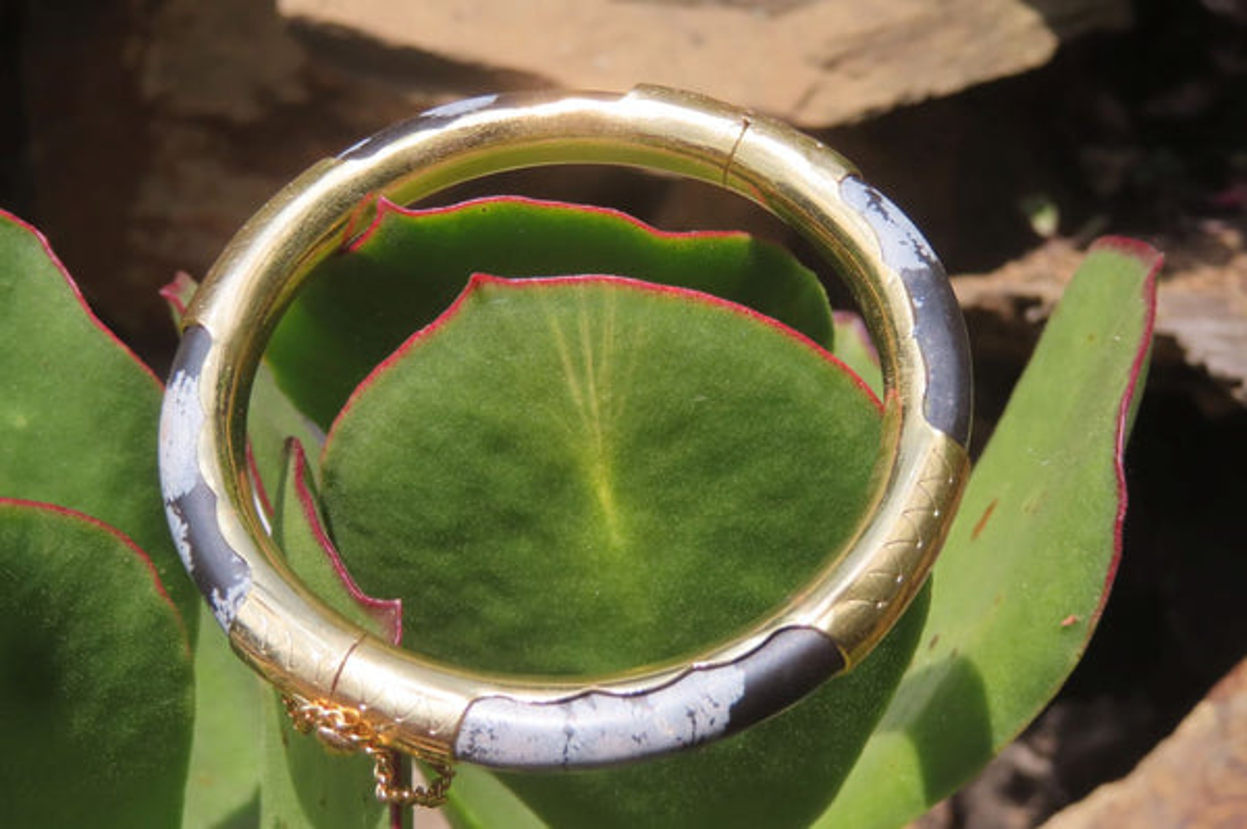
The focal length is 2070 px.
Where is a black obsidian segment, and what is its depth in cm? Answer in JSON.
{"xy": [925, 306], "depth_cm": 18.7}
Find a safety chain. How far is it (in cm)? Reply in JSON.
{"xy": [368, 742], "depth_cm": 17.0}
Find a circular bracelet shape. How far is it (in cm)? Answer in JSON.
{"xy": [609, 699], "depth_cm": 17.0}
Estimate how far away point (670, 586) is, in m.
0.18
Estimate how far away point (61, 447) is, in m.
0.19
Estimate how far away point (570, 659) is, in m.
0.18
